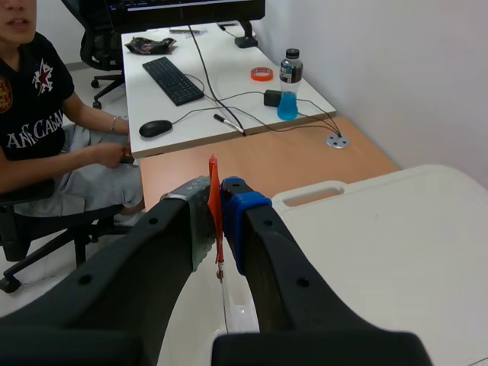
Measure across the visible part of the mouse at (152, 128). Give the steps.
Actual size ≈ 10.2 cm
Opposite edges: (139, 133), (170, 123)
Size in the image = √((170 - 139)² + (133 - 123)²) = 33 px
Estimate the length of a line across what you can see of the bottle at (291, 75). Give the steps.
Actual size ≈ 22.2 cm
Opposite edges: (286, 120), (294, 49)
Size in the image = √((294 - 286)² + (120 - 49)²) = 71 px
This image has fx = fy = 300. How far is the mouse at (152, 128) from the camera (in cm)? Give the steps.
Depth = focal length · actual size / size in the image = 300 · 10.2 / 33 = 92.7 cm
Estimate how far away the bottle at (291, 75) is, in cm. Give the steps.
Depth = focal length · actual size / size in the image = 300 · 22.2 / 71 = 93.8 cm
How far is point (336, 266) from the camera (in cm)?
39.2
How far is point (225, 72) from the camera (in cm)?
123.0
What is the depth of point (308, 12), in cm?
106.0
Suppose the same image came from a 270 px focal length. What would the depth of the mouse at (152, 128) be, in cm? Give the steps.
Depth = focal length · actual size / size in the image = 270 · 10.2 / 33 = 83.5 cm
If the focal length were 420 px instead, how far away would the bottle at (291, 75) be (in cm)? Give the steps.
Depth = focal length · actual size / size in the image = 420 · 22.2 / 71 = 131.3 cm
